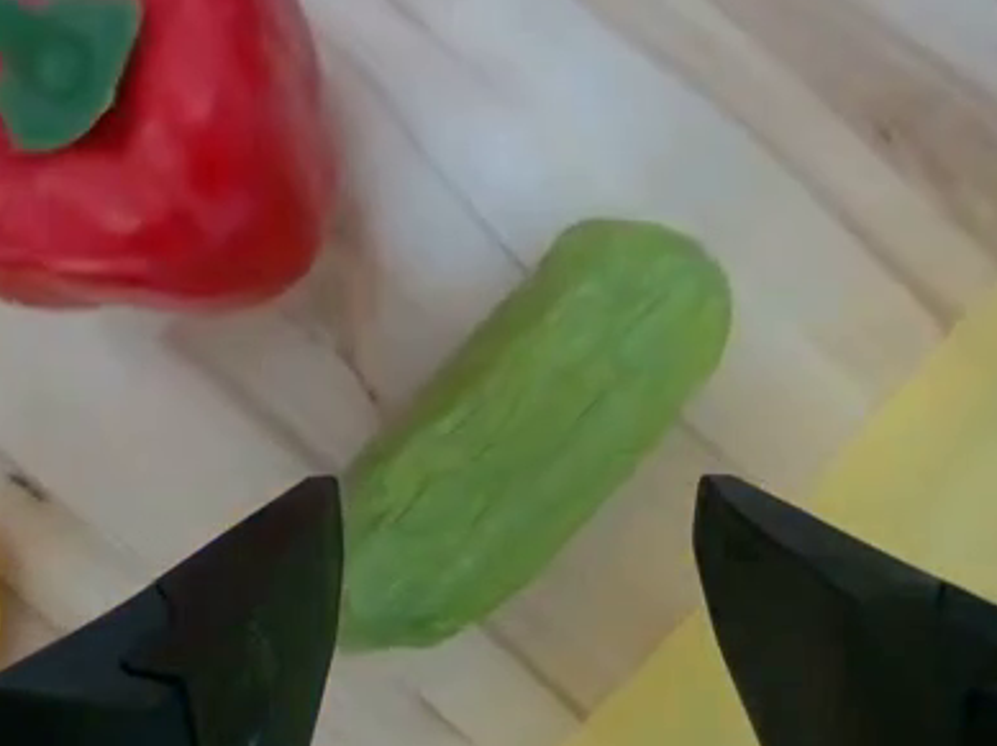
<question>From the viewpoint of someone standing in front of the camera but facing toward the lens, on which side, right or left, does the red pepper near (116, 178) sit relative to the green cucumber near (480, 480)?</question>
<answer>right</answer>
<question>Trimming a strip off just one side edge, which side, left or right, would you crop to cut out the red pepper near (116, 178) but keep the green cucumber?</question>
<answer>left</answer>
